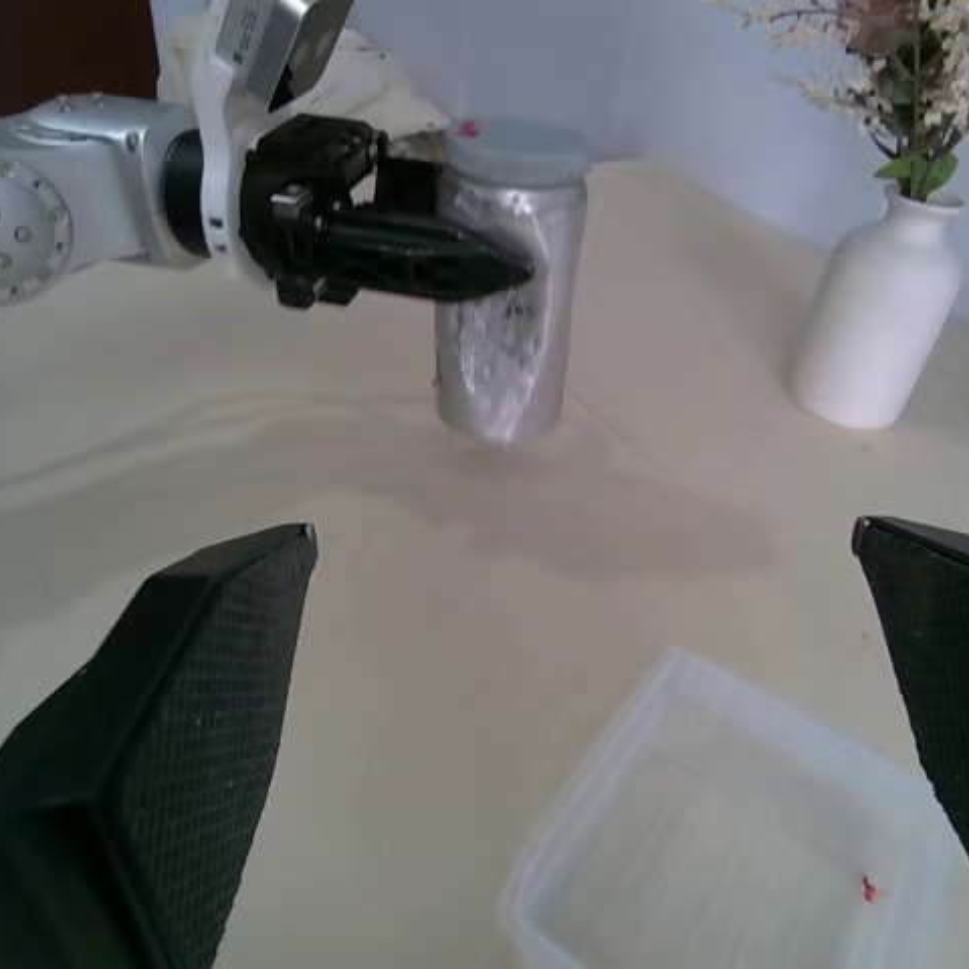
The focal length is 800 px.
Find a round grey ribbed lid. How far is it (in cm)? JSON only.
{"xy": [491, 150], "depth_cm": 27.8}
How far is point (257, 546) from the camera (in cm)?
8.8
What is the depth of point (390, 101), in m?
1.178
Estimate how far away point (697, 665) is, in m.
0.333
